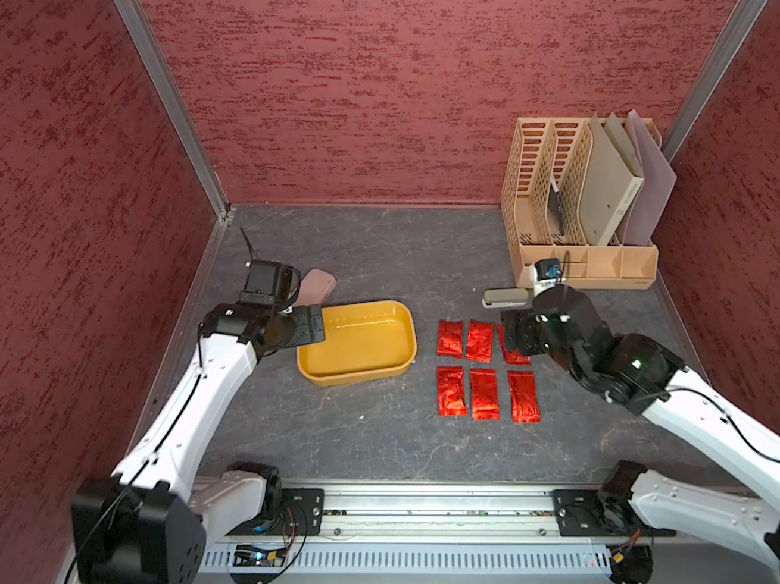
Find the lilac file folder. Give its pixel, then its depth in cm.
(644, 221), 102.8 cm
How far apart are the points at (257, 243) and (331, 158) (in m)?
0.304
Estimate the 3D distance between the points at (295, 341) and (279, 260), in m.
0.431
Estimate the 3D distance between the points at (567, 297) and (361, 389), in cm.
53.5
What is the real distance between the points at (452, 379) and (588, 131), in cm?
65.8
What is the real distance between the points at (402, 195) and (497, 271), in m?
0.358
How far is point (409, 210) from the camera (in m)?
1.236
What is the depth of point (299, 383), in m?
0.912
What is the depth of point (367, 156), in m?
1.141
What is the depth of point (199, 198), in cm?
116.5
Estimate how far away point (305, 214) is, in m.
1.223
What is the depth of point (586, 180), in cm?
105.3
